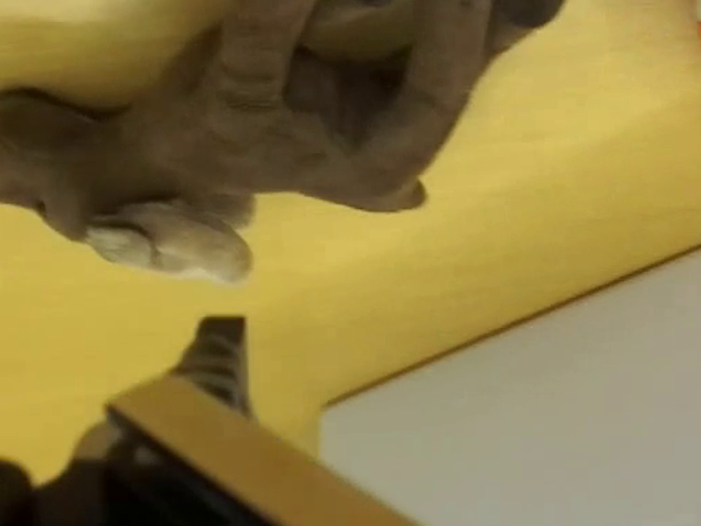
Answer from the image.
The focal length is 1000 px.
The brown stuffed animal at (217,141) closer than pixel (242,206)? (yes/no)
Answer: Yes
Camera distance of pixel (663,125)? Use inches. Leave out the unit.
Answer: 17.7
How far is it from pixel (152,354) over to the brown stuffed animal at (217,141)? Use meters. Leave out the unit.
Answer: 0.262
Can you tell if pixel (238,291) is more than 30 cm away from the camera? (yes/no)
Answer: Yes
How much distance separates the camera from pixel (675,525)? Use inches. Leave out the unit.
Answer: 18.7
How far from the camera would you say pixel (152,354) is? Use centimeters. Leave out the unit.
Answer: 59.5
